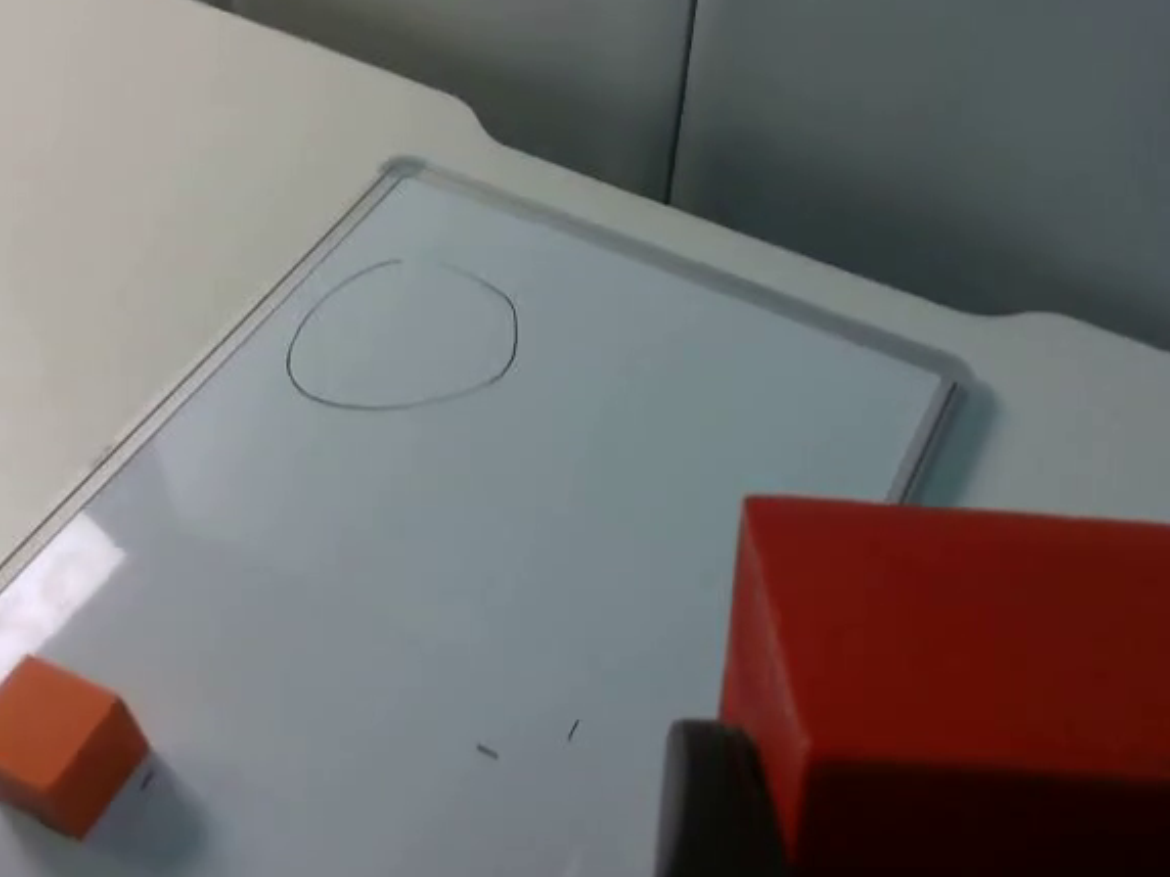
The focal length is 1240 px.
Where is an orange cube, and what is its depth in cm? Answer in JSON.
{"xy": [52, 743], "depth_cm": 51.3}
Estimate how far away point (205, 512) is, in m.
0.648
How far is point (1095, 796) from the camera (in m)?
0.088
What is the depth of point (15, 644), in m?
0.599
